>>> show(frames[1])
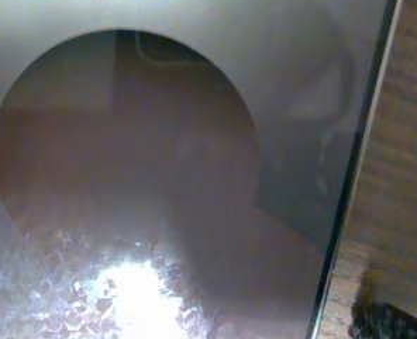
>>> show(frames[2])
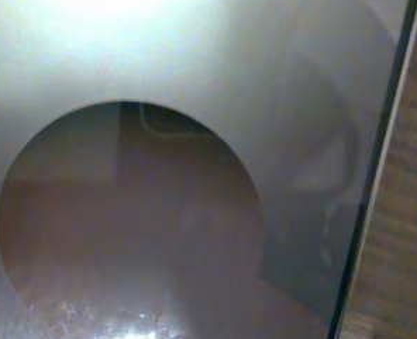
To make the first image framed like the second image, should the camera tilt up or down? up
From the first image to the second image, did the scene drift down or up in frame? down
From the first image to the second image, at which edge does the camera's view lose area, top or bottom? bottom
